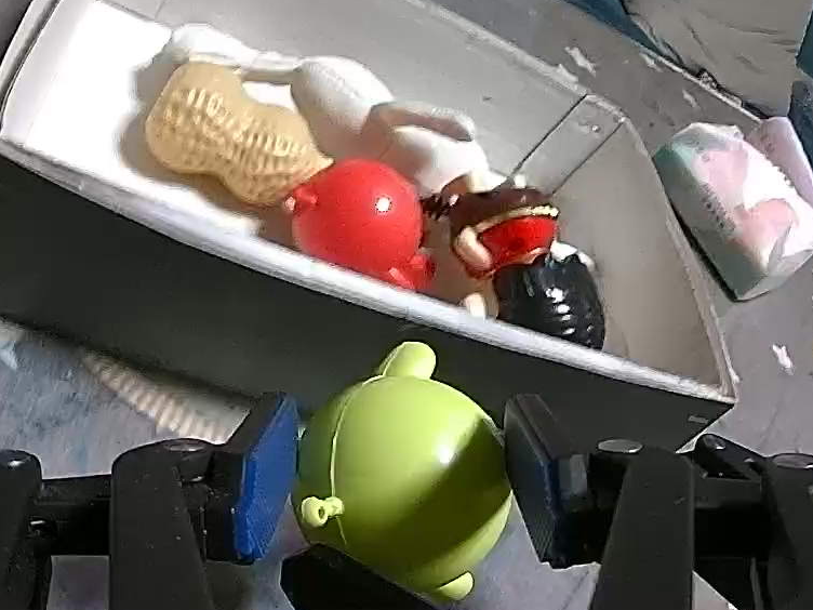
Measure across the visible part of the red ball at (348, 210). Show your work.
True span ≈ 5.1 cm
Opposite edges: (293, 191), (424, 238)
Span in pixels = √((424 − 293)² + (238 − 191)²) = 139 px
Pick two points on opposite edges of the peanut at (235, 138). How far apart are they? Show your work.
True span ≈ 6.6 cm
Opposite edges: (157, 96), (310, 178)
Span in pixels = √((310 − 157)² + (178 − 96)²) = 174 px
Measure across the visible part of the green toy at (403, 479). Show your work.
True span ≈ 4.0 cm
Opposite edges: (362, 567), (449, 385)
Span in pixels = √((449 − 362)² + (567 − 385)²) = 202 px
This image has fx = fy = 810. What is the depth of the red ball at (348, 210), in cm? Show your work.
Distance from the camera = focal length × true span ÷ span in pixels = 810 × 5.1 ÷ 139 = 29.7 cm
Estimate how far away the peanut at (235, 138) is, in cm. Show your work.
Distance from the camera = focal length × true span ÷ span in pixels = 810 × 6.6 ÷ 174 = 30.7 cm
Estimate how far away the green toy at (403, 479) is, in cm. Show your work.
Distance from the camera = focal length × true span ÷ span in pixels = 810 × 4.0 ÷ 202 = 16.0 cm
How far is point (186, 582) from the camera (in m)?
0.071
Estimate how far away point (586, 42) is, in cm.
67.4
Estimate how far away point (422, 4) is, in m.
0.375
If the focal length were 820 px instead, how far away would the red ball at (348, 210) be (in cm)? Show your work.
Distance from the camera = focal length × true span ÷ span in pixels = 820 × 5.1 ÷ 139 = 30.1 cm
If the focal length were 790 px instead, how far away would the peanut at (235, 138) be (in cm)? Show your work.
Distance from the camera = focal length × true span ÷ span in pixels = 790 × 6.6 ÷ 174 = 30.0 cm
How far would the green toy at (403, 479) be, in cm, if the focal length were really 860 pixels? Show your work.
Distance from the camera = focal length × true span ÷ span in pixels = 860 × 4.0 ÷ 202 = 17.0 cm
